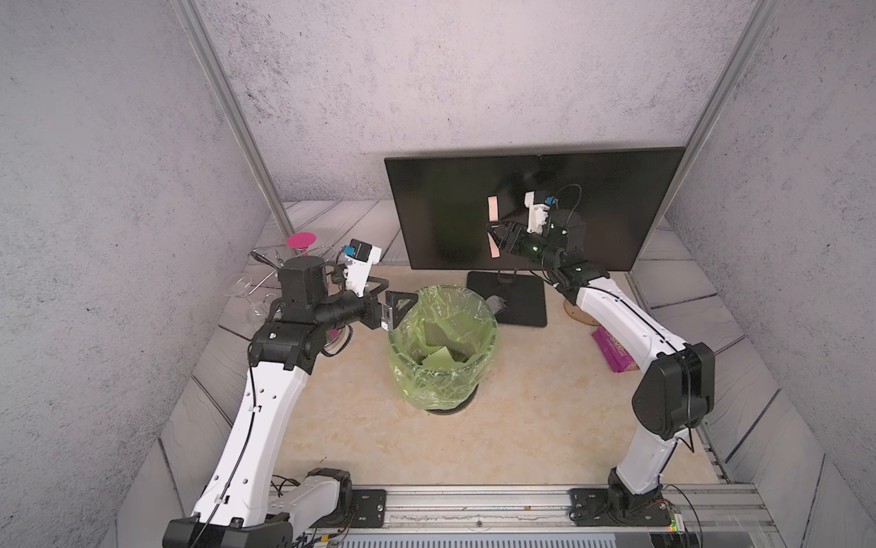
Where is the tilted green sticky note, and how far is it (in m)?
(441, 358), 0.909 m
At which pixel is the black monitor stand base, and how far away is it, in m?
(523, 295), 1.122 m
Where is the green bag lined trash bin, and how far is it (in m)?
(440, 346), 0.917 m
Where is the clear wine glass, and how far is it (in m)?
(239, 285), 0.803 m
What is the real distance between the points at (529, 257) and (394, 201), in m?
0.349
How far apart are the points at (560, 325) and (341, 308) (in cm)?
72.6
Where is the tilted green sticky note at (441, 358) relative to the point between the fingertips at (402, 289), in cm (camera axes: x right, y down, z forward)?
7.3, 18.3, 23.5
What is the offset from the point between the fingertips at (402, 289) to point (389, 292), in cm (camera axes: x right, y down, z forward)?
-0.8, 0.4, -9.6
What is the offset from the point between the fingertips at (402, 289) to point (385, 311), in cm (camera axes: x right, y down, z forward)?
-1.7, 3.6, -8.9
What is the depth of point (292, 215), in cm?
111.6
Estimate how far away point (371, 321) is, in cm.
58.8
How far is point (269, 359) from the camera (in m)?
0.455
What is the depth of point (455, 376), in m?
0.665
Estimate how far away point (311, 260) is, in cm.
52.8
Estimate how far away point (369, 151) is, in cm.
96.2
